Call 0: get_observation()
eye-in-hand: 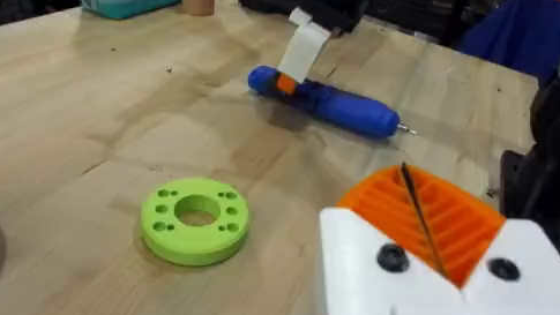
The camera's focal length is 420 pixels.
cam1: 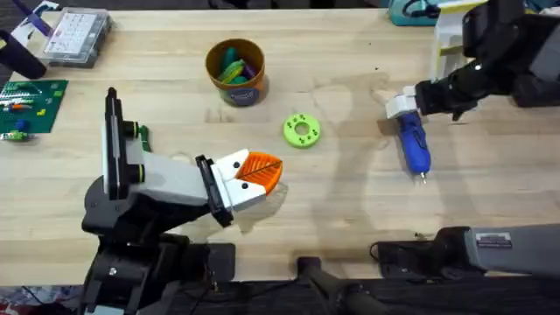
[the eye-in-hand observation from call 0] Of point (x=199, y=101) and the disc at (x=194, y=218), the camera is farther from point (x=199, y=101).
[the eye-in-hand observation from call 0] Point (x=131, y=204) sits 37.3cm from the camera.
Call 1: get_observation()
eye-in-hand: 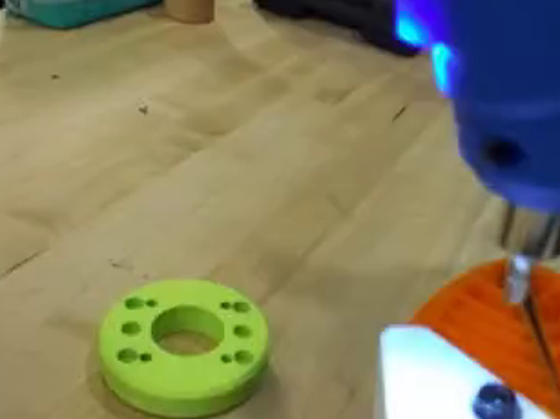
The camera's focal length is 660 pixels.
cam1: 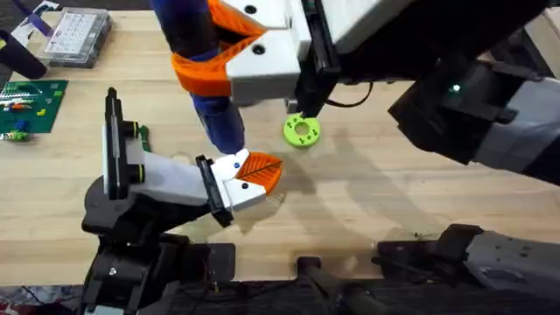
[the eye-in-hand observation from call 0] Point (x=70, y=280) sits 30.6cm from the camera.
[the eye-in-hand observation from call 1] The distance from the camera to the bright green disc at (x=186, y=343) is 36.8cm.
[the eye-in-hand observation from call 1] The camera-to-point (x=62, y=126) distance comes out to 55.2cm.
